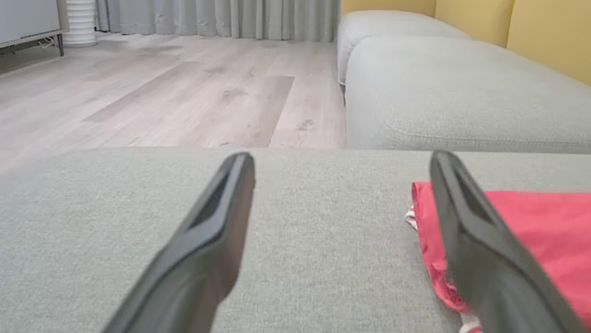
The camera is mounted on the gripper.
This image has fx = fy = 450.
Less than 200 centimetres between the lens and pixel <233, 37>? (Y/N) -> N
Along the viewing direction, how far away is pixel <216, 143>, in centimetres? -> 153.1 centimetres
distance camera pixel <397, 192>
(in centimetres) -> 39.9 centimetres
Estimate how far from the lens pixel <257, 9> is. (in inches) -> 143.2 inches
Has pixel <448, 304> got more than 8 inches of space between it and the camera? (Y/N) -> Y
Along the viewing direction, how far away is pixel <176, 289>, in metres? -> 0.071 metres
